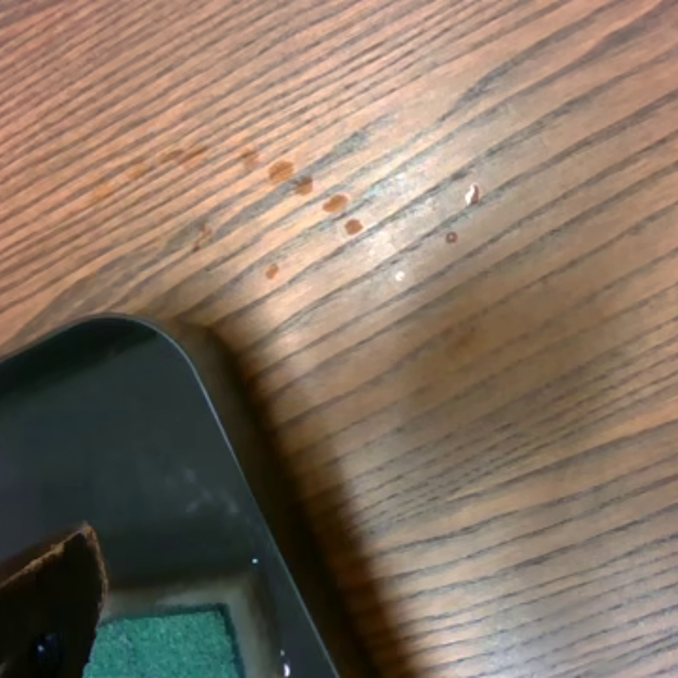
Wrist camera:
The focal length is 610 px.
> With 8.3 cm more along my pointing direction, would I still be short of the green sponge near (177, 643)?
no
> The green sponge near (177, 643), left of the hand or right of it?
left
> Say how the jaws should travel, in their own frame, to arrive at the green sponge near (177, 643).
left 6.5 cm, down 9.0 cm, forward 5.7 cm
